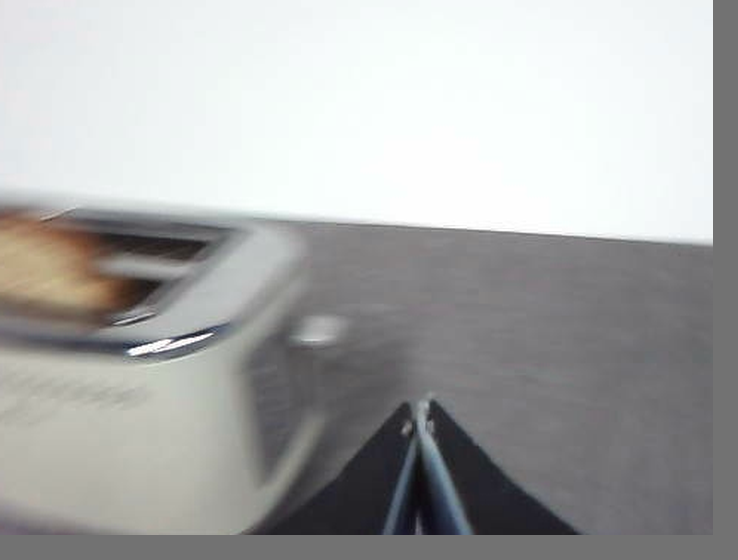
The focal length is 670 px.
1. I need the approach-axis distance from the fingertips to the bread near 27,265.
27.4 cm
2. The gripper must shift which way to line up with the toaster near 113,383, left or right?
Left
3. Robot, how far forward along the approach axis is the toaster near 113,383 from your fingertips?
22.2 cm
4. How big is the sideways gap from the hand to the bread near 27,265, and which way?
Left 23.3 cm
